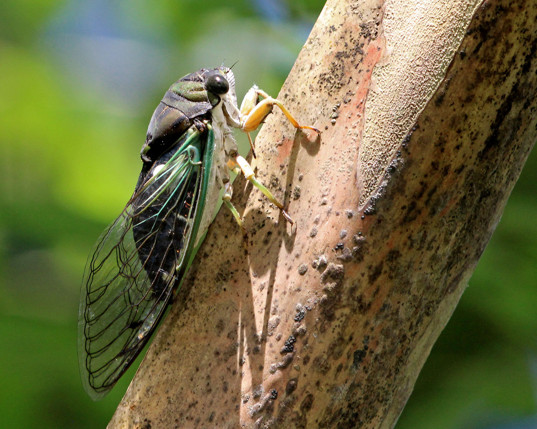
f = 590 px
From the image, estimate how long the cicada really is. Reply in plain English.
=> Physically, the cicada is about 2.0 inches in length.
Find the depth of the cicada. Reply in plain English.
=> Looking through the camera, the cicada is about 3.3 inches away.
